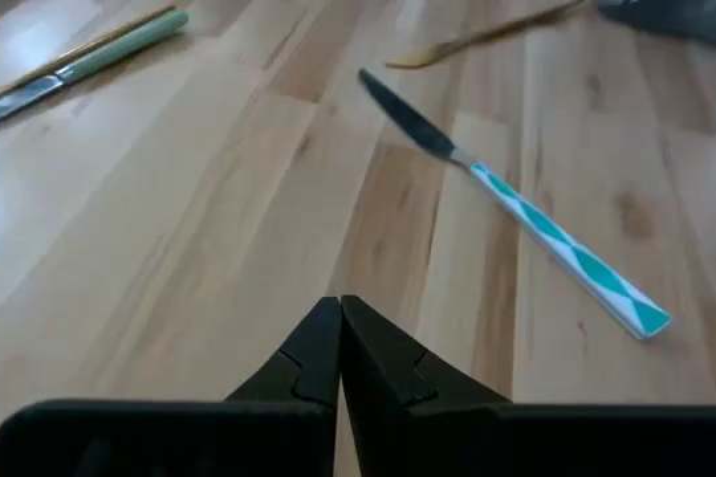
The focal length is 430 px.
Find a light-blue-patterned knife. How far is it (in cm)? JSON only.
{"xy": [643, 318], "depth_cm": 19.5}
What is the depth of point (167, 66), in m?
0.30
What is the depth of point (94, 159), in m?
0.24
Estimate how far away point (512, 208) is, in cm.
23.6
